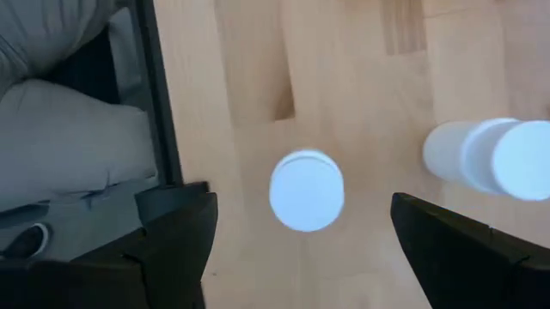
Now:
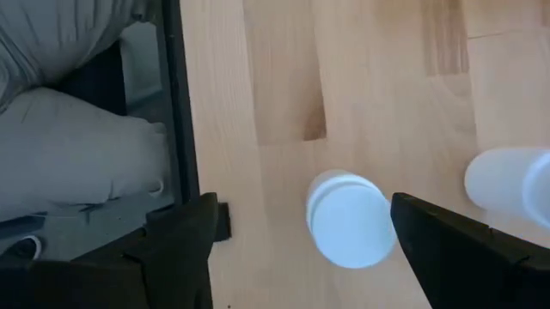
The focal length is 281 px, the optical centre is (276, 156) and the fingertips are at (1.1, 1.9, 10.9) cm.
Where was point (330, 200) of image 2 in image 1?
[285, 173]
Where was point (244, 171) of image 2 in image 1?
[221, 151]
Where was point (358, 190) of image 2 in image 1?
[312, 163]
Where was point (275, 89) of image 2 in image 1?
[246, 74]
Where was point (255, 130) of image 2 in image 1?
[229, 113]
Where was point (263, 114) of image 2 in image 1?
[236, 98]
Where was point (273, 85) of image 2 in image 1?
[244, 70]
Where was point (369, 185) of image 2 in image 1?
[323, 159]
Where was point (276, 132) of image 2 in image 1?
[248, 114]
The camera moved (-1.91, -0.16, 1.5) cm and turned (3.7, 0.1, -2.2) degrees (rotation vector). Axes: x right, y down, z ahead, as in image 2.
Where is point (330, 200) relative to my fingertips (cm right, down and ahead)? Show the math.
Same point in image 1: (285, 173)
Lens distortion: small
With the camera's turn undone = (285, 173) rotated by (-3.7, -0.1, 2.2) degrees = (284, 192)
Disparity in x = 284 − 330 = -46 px
Pixels from centre = 284 − 276 = 8 px
Depth = (focal length × move right − pixels from centre × move ahead) / disparity = (281 × (-1.91) − 8 × 1.5) / (-46) = (-536.71 − 12) / (-46) = -548.71 / (-46) = 11.9 cm
Right of the camera = (x − centre x) × depth / focal length = (330 − 276) × 11.9 / 281 = 2.3 cm
Down from the camera = (y − centre y) × depth / focal length = (200 − 156) × 11.9 / 281 = 1.9 cm
Offset = (right, down, depth) − fingertips = (2.3, 1.9, 11.9) − (1.1, 1.9, 10.9) = (1.2, 0.0, 1.0) cm
Is that point where the fingertips would close? maybe
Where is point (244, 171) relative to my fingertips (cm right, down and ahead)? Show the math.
Same point in image 1: (221, 151)
Lens distortion: small
With the camera's turn undone = (221, 151) rotated by (-3.7, -0.1, 2.2) degrees = (220, 167)
Disparity in x = 220 − 244 = -24 px
Pixels from centre = 220 − 276 = -56 px
Depth = (focal length × move right − pixels from centre × move ahead) / disparity = (281 × (-1.91) − (-56) × 1.5) / (-24) = (-536.71 − (-84)) / (-24) = -452.71 / (-24) = 18.9 cm
Right of the camera = (x − centre x) × depth / focal length = (244 − 276) × 18.9 / 281 = -2.2 cm
Down from the camera = (y − centre y) × depth / focal length = (171 − 156) × 18.9 / 281 = 1.0 cm
Offset = (right, down, depth) − fingertips = (-2.2, 1.0, 18.9) − (1.1, 1.9, 10.9) = (-3.3, -0.9, 8.0) cm
Is that point where the fingertips would close? no
